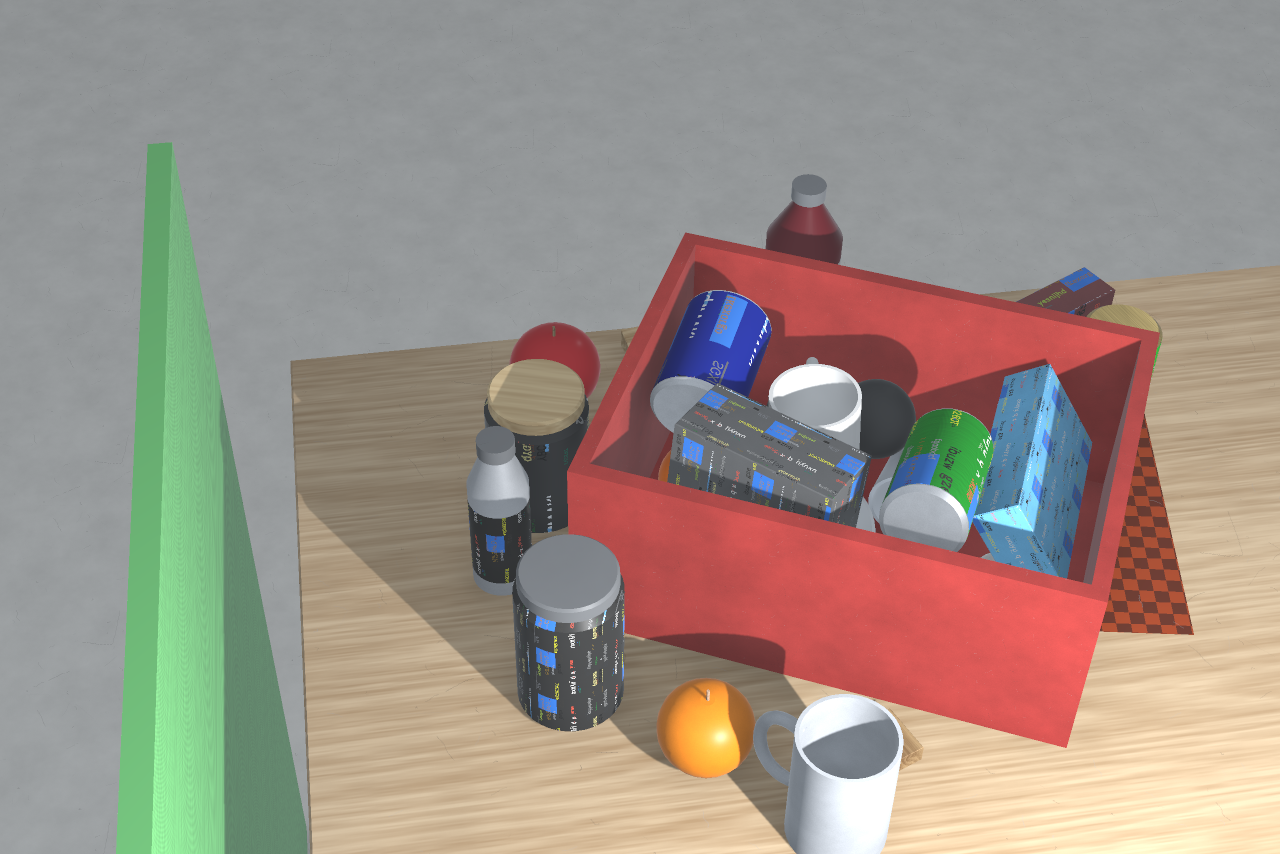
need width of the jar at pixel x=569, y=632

Roughly 0.3 ft

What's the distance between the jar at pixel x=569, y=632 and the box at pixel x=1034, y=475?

Roughly 1.3 ft

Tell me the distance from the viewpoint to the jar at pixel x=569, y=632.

Roughly 4.4 ft

